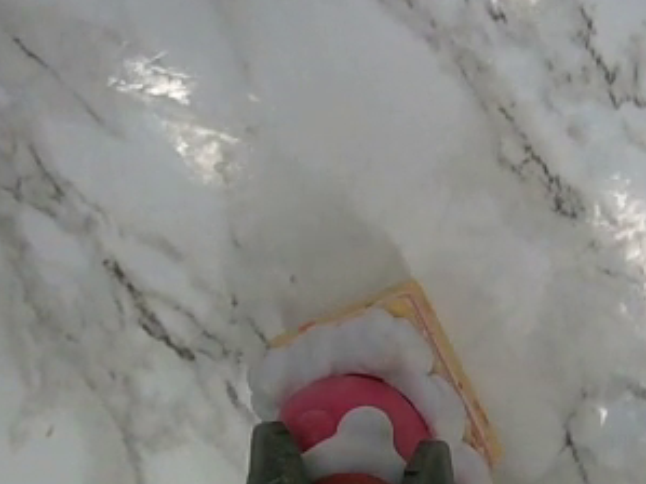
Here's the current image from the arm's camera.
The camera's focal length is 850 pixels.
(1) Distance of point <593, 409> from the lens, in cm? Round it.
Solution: 20 cm.
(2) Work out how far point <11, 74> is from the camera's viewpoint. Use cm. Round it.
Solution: 21 cm.
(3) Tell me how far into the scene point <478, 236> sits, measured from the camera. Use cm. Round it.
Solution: 20 cm.
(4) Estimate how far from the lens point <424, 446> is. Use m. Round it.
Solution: 0.13 m.
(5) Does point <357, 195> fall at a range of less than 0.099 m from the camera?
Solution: Nope.
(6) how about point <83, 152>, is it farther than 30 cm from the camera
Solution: Nope.
